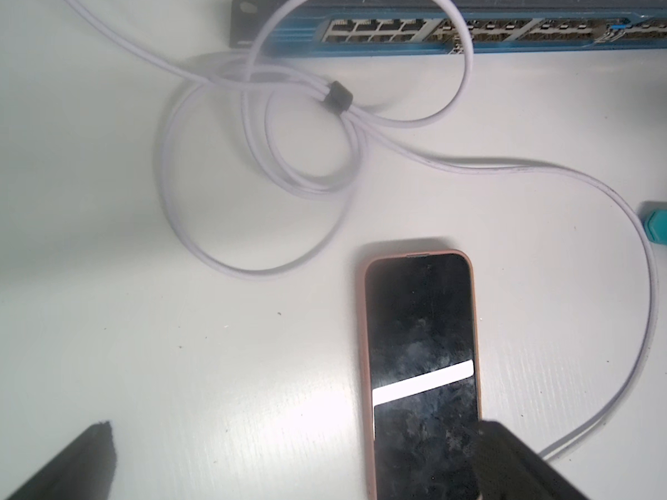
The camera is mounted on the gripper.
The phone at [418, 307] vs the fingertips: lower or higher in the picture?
higher
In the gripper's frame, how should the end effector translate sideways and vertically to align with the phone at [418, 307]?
right 7.6 cm, then down 5.5 cm
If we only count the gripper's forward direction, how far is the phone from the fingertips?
11.9 cm
